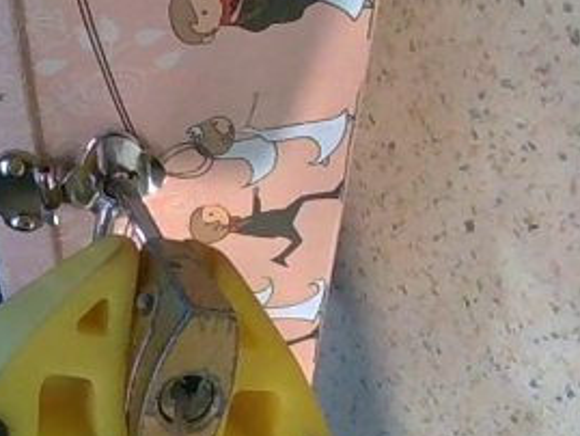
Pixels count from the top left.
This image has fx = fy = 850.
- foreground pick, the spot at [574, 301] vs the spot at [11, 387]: the spot at [11, 387]
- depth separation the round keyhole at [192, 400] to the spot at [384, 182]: 139 millimetres
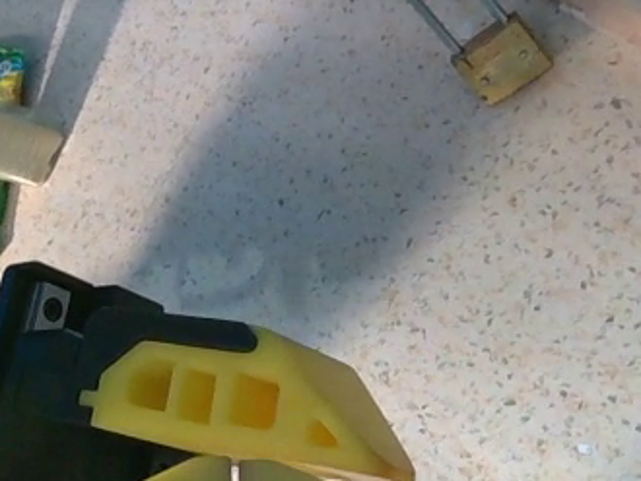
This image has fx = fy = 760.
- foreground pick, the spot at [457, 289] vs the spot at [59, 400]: the spot at [59, 400]
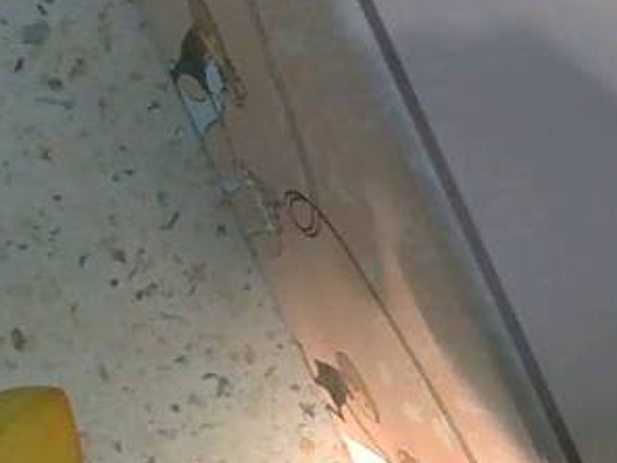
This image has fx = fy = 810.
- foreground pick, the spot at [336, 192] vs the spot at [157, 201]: the spot at [336, 192]
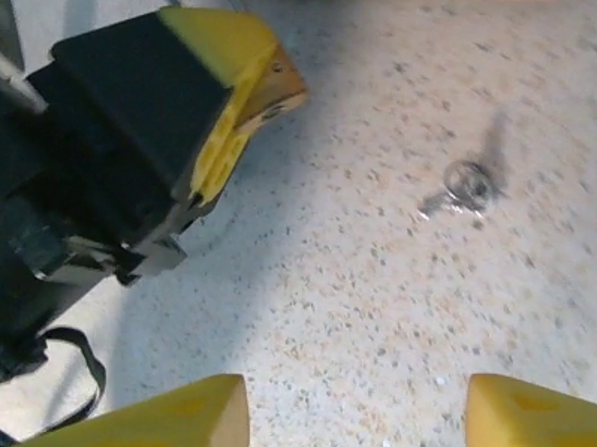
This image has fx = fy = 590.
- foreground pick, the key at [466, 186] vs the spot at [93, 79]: the spot at [93, 79]
